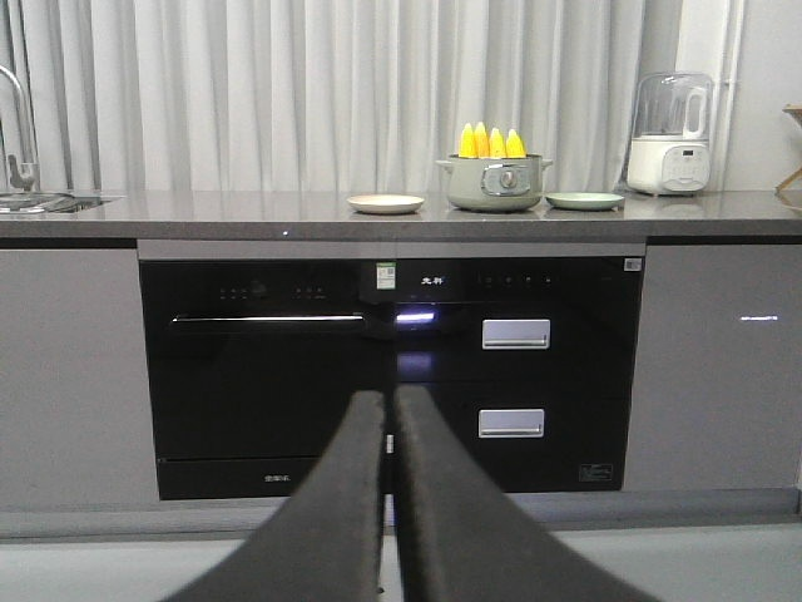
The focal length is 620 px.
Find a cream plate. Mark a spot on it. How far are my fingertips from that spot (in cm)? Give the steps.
Where the fingertips would meet: at (389, 428), depth ≈ 12.0 cm
Cream plate: at (366, 203), depth ≈ 148.0 cm
Ahead = object depth - fingertip depth = 148.0 - 12.0 = 136.0 cm
Right of the fingertips ≈ -5.3 cm
Down from the fingertips ≈ -19.5 cm
Total distance = sqrt(ahead^2 + right^2 + down^2) = sqrt(136.0^2 + (-5.3)^2 + (-19.5)^2) = 137.5 cm
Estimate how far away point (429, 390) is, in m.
1.509
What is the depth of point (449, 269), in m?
1.441
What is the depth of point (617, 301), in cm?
148.0
